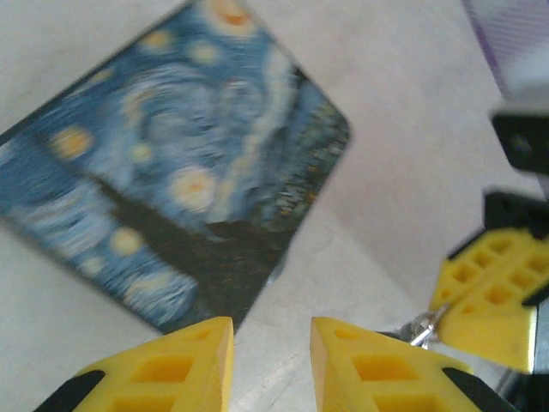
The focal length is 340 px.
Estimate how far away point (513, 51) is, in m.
0.564
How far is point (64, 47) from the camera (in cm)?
21.9
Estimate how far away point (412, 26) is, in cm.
44.4
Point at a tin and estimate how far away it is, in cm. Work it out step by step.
Position in the image: (171, 172)
Opposite edges: (79, 79), (292, 238)
Span in the image = sqrt((292 - 79)**2 + (238 - 79)**2) = 266 px
Actual span ~ 12.8 cm
Depth = focal length * actual span / span in the image = 340 * 12.8 / 266 = 16.4 cm
